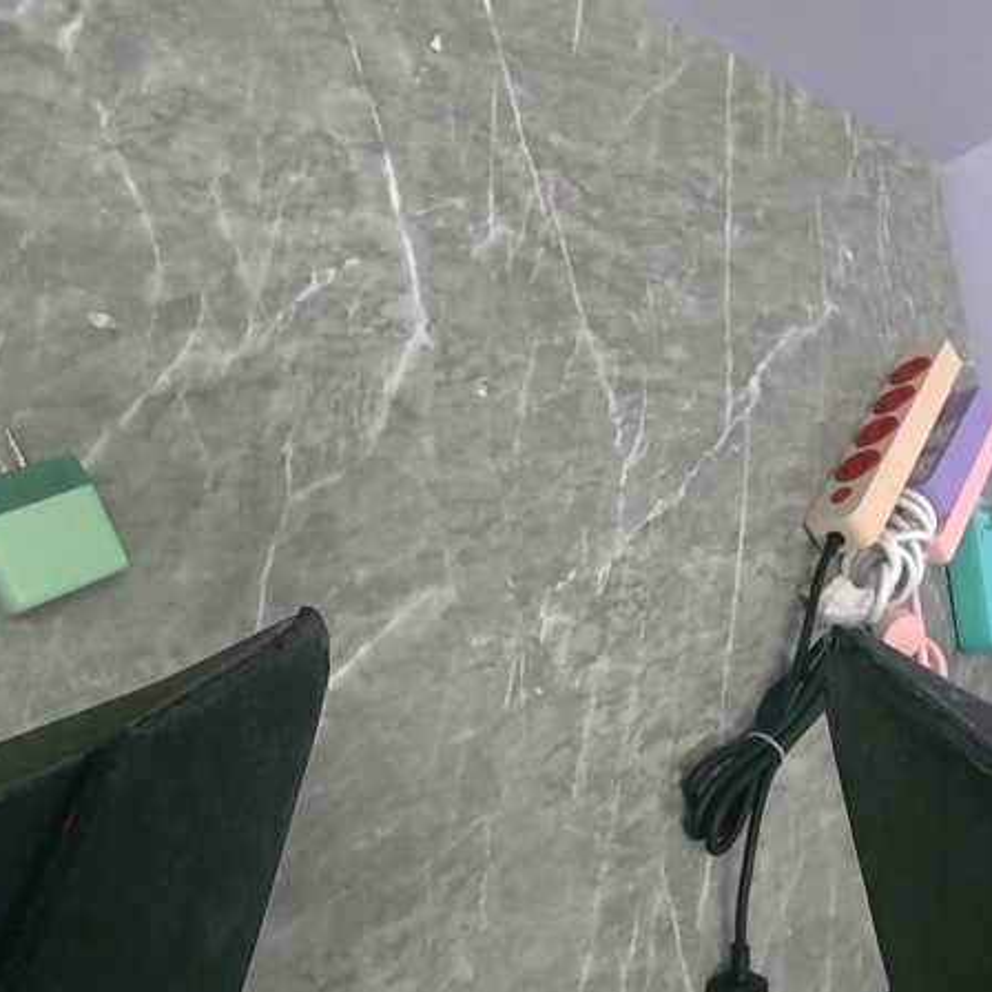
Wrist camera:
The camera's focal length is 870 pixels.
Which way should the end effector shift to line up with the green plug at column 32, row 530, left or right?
left

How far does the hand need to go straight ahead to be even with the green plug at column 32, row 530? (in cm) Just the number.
10.1

